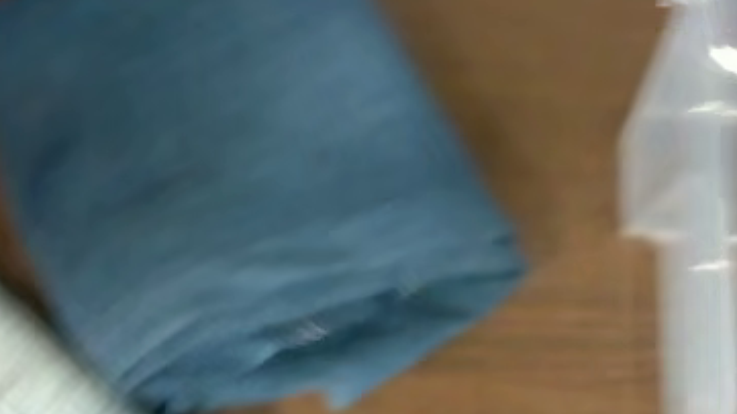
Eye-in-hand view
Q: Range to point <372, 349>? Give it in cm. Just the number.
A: 29.0
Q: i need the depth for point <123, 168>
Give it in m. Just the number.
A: 0.296
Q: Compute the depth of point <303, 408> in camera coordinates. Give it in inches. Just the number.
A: 12.2
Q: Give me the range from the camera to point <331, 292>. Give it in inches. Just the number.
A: 10.8
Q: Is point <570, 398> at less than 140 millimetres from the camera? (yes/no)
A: no
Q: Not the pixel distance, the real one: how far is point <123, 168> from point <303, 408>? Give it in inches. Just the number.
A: 5.3
